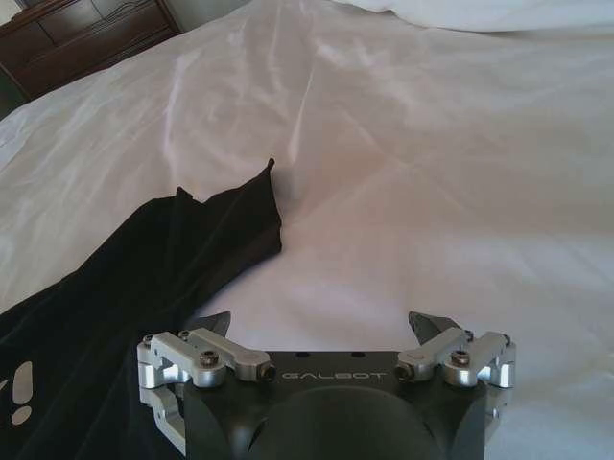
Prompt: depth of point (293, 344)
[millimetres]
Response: Approx. 249 mm

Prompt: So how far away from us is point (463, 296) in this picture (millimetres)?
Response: Approx. 228 mm

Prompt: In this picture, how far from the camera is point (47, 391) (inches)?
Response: Approx. 11.5 in

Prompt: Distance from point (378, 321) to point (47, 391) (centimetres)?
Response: Approx. 26.4 cm

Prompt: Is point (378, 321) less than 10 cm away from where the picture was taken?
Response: No

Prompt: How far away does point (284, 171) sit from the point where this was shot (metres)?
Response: Approx. 0.409 m

